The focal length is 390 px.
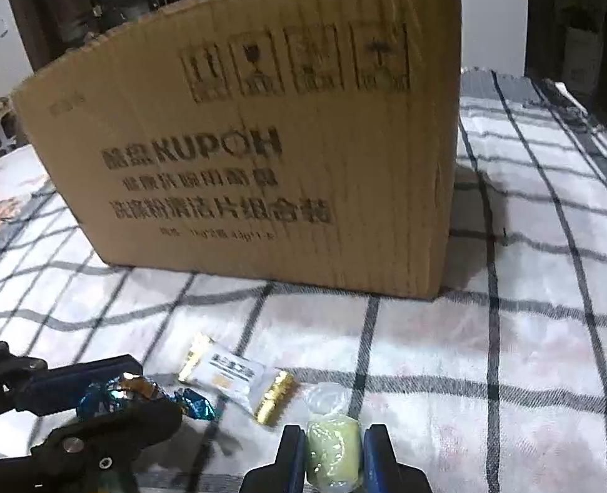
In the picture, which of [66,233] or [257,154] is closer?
[257,154]

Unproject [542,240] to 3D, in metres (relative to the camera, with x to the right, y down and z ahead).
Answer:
(0.144, -0.011, 0.204)

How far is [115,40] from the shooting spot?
12.9 cm

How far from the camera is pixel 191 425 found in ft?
0.51

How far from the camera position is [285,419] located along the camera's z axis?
15.0 centimetres

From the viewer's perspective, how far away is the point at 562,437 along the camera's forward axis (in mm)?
116

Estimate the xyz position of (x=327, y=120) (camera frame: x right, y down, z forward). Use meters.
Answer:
(0.008, -0.045, 0.133)

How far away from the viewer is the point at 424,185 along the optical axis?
0.14 meters

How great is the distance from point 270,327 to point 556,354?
0.14 m

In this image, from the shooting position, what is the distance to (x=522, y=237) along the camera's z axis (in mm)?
209

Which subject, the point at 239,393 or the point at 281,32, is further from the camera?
the point at 239,393

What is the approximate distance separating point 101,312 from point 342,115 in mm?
195

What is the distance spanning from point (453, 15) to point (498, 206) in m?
0.17

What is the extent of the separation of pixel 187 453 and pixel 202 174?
12.4 cm

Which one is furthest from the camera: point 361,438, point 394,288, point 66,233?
point 66,233

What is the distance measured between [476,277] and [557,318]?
0.05 meters

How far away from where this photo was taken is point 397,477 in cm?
8.0

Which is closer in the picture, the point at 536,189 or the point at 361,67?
the point at 361,67

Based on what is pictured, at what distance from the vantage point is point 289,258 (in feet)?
0.63

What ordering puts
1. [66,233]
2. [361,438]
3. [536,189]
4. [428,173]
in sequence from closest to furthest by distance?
1. [361,438]
2. [428,173]
3. [536,189]
4. [66,233]

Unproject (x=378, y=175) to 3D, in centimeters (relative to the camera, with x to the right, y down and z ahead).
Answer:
(2.7, -2.7, 14.2)

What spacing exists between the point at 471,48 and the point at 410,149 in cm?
125.5

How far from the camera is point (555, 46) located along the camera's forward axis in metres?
2.36
